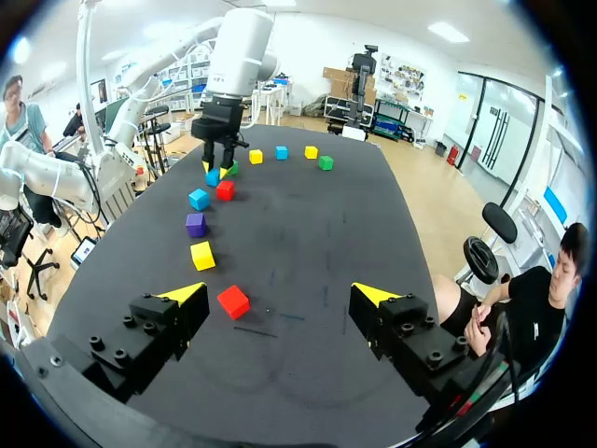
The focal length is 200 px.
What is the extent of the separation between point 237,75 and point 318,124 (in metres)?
3.43

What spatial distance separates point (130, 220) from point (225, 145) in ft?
0.91

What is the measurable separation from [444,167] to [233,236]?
158.83 inches

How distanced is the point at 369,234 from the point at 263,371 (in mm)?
309

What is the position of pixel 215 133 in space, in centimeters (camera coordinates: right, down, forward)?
(-13.2, -15.9, 33.1)

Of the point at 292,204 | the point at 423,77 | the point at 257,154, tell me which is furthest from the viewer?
the point at 423,77

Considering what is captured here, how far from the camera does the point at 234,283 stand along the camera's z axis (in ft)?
0.90

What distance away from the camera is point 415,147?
3.23 meters

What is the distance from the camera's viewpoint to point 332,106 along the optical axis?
306.7 cm

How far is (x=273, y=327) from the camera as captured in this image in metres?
0.23

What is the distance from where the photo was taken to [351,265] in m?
0.31

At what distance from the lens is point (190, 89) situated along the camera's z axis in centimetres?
307.8

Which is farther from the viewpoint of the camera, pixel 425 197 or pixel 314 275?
pixel 425 197

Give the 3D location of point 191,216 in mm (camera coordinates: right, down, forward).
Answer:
(-170, -3, 327)

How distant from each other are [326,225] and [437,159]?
13.602ft

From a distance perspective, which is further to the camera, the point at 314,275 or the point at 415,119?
the point at 415,119

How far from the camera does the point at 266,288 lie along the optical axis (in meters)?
0.27

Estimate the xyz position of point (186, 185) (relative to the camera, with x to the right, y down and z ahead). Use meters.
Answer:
(-0.251, -0.081, 0.448)

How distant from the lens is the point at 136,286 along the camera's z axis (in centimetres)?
24.1

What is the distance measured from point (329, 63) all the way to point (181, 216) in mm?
4179

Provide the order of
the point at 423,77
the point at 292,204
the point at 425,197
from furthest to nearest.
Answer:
1. the point at 423,77
2. the point at 425,197
3. the point at 292,204

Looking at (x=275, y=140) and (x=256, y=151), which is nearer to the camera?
(x=256, y=151)

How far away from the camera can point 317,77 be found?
322.8cm
